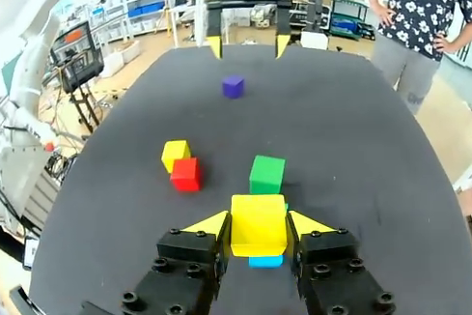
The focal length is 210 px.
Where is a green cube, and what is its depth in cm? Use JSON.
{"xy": [264, 178], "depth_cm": 18.9}
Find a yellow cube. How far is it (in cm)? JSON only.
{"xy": [177, 149], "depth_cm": 24.9}
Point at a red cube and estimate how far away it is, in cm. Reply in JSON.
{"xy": [185, 178], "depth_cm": 22.0}
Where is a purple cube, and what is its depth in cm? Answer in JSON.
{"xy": [233, 83], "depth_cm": 36.8}
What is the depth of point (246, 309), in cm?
14.5
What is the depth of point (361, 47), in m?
2.941
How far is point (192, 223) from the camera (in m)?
0.208
